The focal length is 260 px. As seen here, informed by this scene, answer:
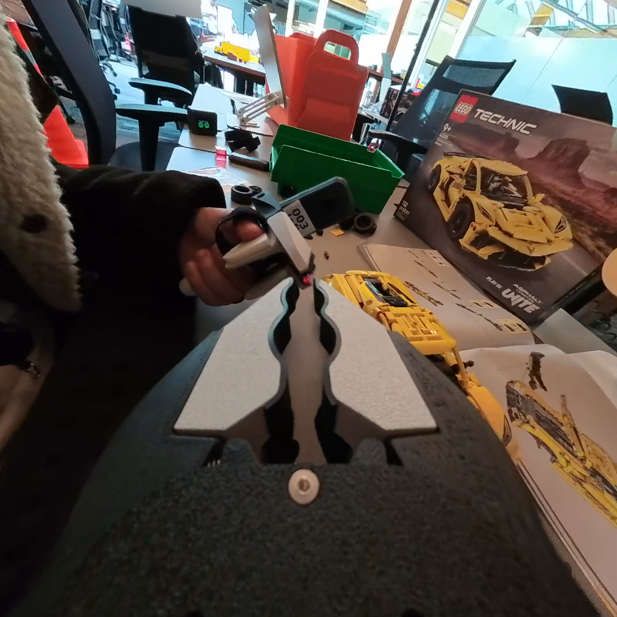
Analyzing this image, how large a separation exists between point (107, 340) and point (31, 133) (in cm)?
14.9

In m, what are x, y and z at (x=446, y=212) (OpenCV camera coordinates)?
(0.289, -0.200, 0.542)

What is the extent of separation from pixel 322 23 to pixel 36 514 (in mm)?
6794

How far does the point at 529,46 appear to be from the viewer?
3562 mm

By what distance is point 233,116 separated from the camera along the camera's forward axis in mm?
1060

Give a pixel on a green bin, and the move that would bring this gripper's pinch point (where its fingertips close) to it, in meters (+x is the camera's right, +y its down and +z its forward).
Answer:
[327, 167], offset (0.041, -0.287, 0.401)

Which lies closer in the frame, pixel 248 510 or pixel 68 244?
pixel 248 510

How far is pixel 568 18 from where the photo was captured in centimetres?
332.5

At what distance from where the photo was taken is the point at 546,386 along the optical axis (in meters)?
0.32

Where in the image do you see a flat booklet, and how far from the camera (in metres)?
(444, 283), 0.469 metres

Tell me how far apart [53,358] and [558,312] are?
2.499ft

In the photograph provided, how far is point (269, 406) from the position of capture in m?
0.07

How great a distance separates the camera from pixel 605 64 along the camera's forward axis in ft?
9.43

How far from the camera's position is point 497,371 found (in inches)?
12.74

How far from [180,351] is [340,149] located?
2.338 ft

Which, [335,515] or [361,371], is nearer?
[335,515]

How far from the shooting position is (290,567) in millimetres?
40

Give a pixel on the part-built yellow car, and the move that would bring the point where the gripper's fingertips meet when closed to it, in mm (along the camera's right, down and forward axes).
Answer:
(394, 310), offset (91, 17, 121)

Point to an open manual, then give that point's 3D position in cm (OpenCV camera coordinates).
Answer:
[550,417], at (27.7, 12.5, 29.6)

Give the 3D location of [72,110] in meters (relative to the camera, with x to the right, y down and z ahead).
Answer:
(-2.372, -1.997, 2.605)

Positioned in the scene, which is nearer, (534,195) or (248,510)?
(248,510)
